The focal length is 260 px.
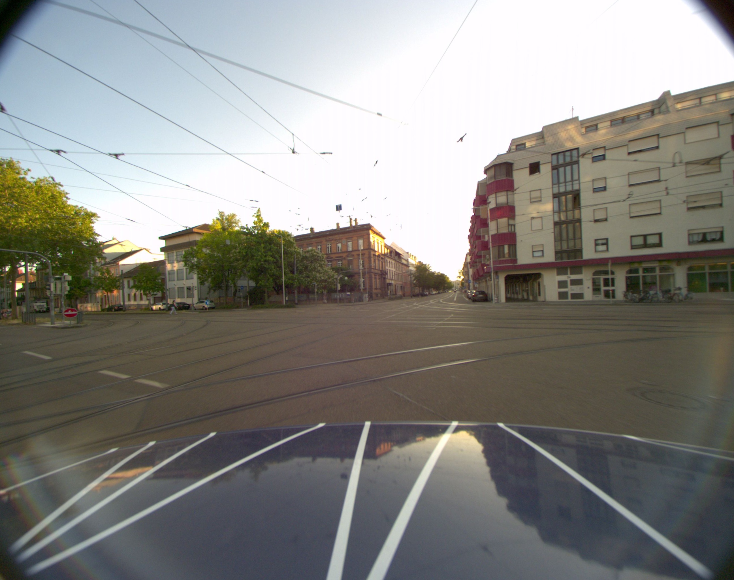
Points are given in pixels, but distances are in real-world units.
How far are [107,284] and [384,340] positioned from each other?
2894 inches

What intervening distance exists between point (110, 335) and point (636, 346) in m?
21.6

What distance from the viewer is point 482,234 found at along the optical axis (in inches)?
1514

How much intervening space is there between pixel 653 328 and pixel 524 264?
1783 cm

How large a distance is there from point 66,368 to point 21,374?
738mm

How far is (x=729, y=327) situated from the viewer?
8.49 m

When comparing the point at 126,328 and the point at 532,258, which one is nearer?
the point at 126,328

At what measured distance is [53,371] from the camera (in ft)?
21.5

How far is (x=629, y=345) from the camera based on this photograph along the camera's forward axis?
6.79 m

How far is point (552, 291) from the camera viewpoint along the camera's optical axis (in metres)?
25.3

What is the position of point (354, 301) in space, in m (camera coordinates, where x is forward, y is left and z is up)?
(44.37, 2.34, -1.45)

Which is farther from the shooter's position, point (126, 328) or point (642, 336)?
point (126, 328)

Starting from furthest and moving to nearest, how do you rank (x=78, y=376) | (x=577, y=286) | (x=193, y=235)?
(x=193, y=235) → (x=577, y=286) → (x=78, y=376)

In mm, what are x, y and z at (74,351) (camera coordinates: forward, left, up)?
(9185, 10486, -2077)

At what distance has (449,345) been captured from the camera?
7.73 m

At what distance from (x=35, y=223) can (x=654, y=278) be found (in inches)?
2274

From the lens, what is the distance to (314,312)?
2389 cm

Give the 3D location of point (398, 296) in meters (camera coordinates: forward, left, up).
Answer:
(64.50, -7.48, -0.85)

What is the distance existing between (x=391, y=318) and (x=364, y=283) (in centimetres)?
3985

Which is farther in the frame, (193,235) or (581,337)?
(193,235)

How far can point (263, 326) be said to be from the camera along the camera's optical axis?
14.4 m

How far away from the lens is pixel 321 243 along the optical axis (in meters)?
60.6

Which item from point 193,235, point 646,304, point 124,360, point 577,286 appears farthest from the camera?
point 193,235
